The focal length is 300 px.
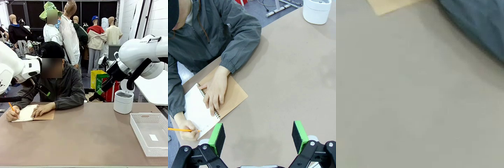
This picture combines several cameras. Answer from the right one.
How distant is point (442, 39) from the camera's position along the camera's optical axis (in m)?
0.54

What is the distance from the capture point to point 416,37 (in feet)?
1.74

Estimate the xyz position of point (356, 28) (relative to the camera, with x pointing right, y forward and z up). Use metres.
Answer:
(-0.109, 0.520, 0.100)

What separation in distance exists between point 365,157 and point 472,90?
0.683 ft

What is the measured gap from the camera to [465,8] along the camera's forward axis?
0.50m

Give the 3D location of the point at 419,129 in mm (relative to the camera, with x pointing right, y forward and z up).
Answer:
(-1, 464, -70)

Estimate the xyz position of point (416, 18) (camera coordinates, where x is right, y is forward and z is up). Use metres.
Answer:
(-0.005, 0.547, 0.119)

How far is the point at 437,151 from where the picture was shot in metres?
0.46

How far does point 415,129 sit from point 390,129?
0.127 ft

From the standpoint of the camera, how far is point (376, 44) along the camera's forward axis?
0.51 meters

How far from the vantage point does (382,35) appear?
20.50 inches

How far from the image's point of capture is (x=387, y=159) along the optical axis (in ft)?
1.44

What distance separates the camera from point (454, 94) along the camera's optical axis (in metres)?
0.50

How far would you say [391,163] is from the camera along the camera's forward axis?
43.6 centimetres

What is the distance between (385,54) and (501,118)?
221mm

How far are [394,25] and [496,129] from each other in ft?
0.82

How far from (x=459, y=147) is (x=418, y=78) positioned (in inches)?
5.07

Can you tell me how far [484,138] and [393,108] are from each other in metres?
0.15
